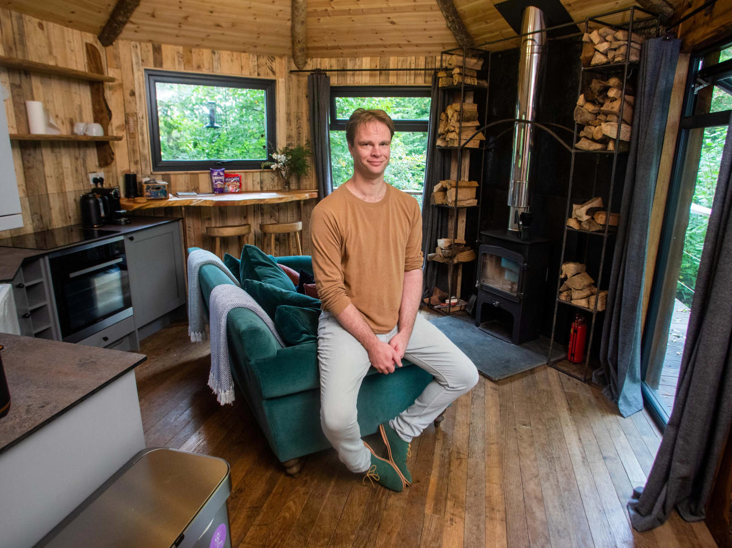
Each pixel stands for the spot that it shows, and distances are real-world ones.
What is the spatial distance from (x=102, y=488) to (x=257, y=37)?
4.21 meters

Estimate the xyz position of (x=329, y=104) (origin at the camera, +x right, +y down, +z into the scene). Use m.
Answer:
(-0.35, -1.62, 4.57)

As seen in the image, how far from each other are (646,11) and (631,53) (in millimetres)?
209

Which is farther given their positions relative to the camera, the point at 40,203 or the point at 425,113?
the point at 425,113

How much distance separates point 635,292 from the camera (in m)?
2.66

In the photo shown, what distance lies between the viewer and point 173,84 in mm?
4272

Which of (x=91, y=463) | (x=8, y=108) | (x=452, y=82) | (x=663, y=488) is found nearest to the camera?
(x=91, y=463)

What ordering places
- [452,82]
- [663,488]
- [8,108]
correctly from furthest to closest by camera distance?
[452,82], [8,108], [663,488]

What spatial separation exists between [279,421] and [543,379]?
1.82m

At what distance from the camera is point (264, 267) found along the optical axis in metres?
2.58

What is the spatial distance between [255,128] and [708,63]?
3666 millimetres

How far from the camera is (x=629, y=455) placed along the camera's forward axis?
2.28 m

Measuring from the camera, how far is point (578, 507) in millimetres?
1948

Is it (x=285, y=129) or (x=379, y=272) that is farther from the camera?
(x=285, y=129)

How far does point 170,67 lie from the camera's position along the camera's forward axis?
4.19 m

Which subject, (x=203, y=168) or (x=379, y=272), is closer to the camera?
(x=379, y=272)

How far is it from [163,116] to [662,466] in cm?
439

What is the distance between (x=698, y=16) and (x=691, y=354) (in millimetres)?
1629

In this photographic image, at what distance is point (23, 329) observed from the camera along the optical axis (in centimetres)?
253

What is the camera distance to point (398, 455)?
2129mm

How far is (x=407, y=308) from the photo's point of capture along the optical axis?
2.14 meters

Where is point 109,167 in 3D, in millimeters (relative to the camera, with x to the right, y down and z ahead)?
(-2101, -876, 3930)

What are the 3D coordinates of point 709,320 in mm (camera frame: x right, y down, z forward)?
(1202, 164, 1679)
